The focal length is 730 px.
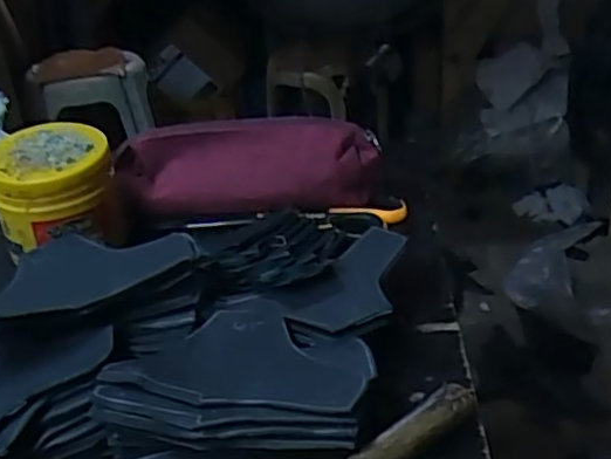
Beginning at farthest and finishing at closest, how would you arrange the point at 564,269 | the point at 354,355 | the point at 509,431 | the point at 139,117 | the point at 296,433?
the point at 139,117 > the point at 564,269 > the point at 509,431 > the point at 354,355 > the point at 296,433

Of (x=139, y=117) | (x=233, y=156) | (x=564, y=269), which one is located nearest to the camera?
(x=233, y=156)

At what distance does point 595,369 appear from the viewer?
149.0 cm

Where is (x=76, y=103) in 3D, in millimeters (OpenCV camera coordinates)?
(-546, -300, 1745)

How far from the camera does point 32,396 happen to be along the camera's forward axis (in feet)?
1.34

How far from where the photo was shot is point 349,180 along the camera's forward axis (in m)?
0.63

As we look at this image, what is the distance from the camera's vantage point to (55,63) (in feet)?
6.27

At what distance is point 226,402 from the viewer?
400 millimetres

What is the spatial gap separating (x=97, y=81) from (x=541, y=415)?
1.25 metres

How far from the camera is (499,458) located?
1305 millimetres

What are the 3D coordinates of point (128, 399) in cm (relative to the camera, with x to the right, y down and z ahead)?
(-9.8, 9.4, 40.0)

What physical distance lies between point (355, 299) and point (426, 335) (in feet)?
0.20

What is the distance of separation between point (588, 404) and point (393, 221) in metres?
0.99

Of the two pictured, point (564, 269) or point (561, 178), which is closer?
point (564, 269)

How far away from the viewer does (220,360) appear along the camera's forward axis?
0.43 m

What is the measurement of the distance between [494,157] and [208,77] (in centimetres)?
100.6

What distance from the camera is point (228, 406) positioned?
0.40 m

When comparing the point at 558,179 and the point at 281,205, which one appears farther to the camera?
the point at 558,179

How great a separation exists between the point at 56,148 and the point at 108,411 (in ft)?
0.85

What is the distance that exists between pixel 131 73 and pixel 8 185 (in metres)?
1.38

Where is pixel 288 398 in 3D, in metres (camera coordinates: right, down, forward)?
(-0.009, 0.094, 0.403)

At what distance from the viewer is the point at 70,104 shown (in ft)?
5.70
